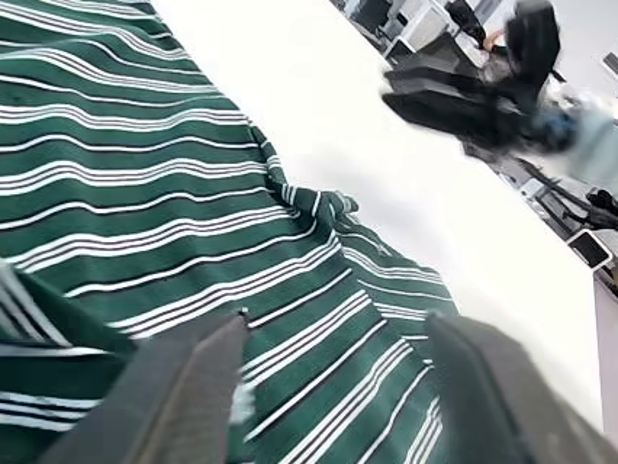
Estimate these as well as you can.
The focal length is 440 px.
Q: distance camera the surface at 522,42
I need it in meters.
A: around 0.300 meters
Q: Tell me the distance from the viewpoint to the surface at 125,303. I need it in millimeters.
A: around 178 millimeters
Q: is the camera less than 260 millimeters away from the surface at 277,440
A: yes
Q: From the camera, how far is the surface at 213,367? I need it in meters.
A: around 0.080 meters
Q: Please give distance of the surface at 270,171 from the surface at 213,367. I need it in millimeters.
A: around 238 millimeters
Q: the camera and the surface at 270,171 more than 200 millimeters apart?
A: yes
